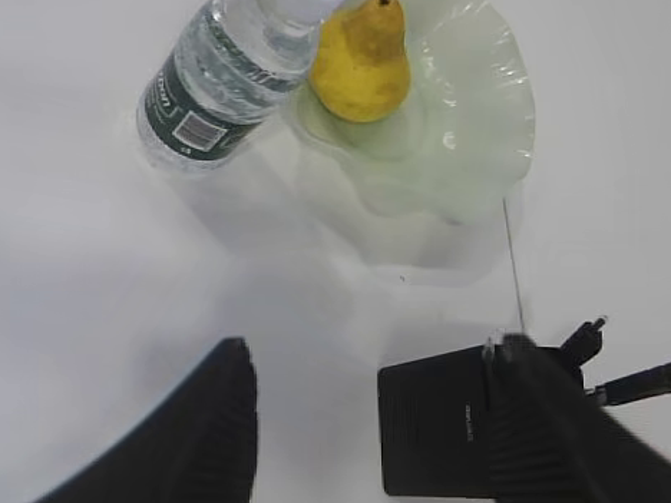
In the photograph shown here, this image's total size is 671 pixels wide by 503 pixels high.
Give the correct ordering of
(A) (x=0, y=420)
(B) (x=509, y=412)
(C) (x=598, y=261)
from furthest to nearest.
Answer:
(C) (x=598, y=261) → (A) (x=0, y=420) → (B) (x=509, y=412)

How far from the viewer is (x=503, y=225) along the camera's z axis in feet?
1.805

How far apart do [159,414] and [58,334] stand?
30.1cm

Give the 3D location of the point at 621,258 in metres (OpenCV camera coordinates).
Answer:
(0.251, 0.006, 0.608)

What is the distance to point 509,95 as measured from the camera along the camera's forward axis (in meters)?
0.527

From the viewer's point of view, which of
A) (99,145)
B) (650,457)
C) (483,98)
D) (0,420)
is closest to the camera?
(650,457)

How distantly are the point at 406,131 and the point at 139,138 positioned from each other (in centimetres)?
20.0

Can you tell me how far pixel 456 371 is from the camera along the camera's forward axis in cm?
38.4

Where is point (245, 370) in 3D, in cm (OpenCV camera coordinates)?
(-1.3, 1.8, 10.7)

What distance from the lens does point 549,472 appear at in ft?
0.288

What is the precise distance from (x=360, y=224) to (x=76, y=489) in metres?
0.409

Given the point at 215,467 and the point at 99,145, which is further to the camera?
the point at 99,145

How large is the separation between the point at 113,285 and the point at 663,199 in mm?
518

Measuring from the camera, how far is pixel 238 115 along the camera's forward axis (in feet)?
1.149

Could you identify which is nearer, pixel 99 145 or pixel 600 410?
pixel 600 410

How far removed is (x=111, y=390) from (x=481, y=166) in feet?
0.958

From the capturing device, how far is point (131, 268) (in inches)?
15.62

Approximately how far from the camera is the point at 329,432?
42.8cm

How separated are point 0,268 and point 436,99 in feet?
1.082

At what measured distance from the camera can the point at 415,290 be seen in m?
0.488

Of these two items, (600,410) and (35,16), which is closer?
(600,410)

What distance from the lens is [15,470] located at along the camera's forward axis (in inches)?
13.61

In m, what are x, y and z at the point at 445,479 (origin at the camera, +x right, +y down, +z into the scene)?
(0.059, 0.122, 0.384)
